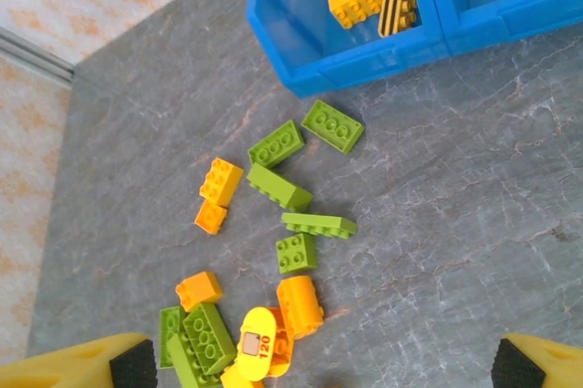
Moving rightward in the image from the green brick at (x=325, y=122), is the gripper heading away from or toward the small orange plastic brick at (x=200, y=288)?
away from
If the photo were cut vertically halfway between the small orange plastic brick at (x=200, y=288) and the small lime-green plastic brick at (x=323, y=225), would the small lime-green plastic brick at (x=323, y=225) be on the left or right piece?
right
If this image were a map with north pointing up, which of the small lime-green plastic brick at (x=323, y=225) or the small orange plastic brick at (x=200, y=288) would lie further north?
the small lime-green plastic brick
